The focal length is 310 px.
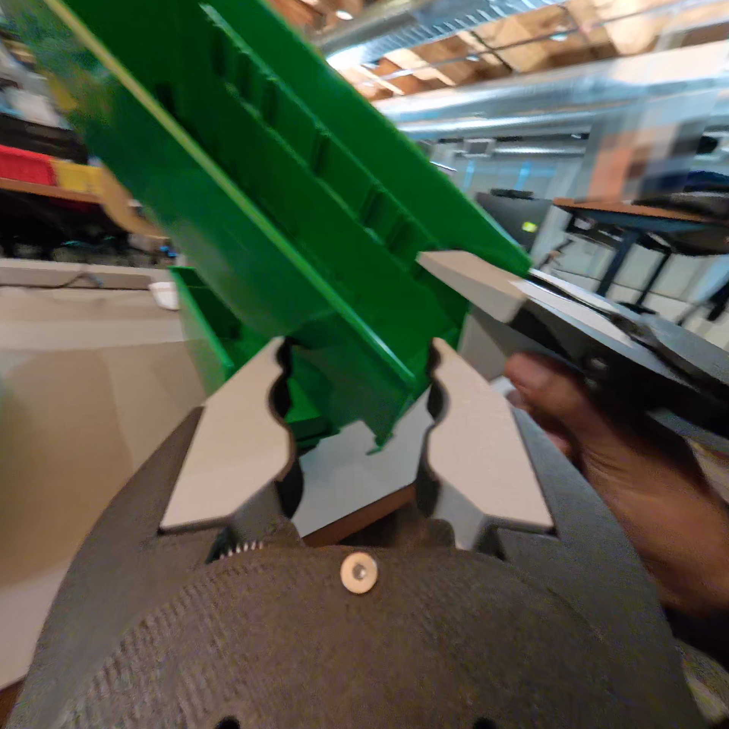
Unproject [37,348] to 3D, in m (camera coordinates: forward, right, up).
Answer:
(0.348, -0.373, 0.018)

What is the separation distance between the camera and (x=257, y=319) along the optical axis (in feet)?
0.516

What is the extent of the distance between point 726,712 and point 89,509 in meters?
1.500

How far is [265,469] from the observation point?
72 millimetres

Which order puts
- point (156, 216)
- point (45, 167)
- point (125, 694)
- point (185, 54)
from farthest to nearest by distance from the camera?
point (45, 167), point (185, 54), point (156, 216), point (125, 694)

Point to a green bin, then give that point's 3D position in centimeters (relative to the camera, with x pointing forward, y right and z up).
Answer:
(276, 189), at (21.6, -6.2, 12.3)

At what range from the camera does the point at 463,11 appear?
251.3 cm

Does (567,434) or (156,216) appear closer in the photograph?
(567,434)

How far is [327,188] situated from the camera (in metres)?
0.194

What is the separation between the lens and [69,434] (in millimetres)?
253

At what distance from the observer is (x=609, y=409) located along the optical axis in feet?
0.427

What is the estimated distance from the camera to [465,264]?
15.4 centimetres

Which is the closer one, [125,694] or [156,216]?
[125,694]

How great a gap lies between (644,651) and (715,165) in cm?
641.9

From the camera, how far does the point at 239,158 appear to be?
223 millimetres

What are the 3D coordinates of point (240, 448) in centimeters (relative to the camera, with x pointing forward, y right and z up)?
(7.7, -3.1, -2.1)

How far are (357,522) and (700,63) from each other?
537.0 centimetres

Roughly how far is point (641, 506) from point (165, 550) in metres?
0.171
